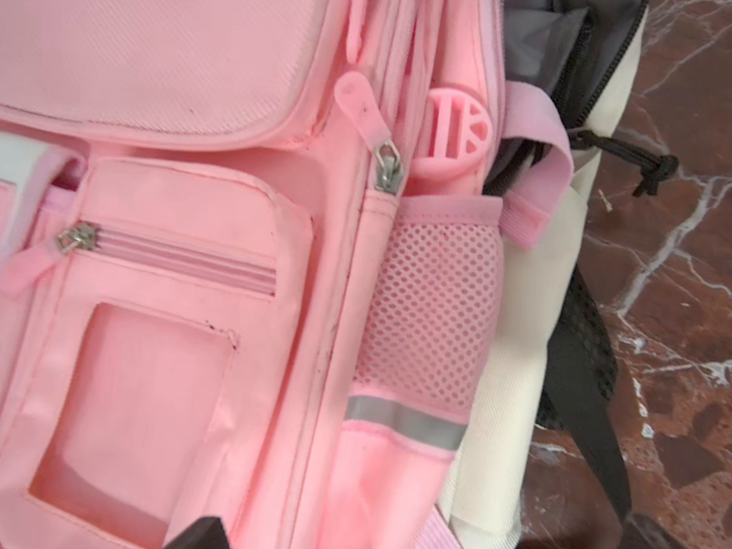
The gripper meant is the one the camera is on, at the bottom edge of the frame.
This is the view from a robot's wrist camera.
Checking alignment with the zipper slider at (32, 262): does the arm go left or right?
left
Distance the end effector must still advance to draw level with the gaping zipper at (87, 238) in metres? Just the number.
0.093
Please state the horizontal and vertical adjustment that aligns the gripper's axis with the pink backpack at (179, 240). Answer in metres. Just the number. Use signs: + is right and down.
[-0.092, -0.041]
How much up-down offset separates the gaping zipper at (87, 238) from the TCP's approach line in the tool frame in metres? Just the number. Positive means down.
-0.039
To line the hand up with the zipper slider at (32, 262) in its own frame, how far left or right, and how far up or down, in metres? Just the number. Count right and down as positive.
[-0.157, -0.031]
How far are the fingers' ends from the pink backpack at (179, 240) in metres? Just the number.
0.132
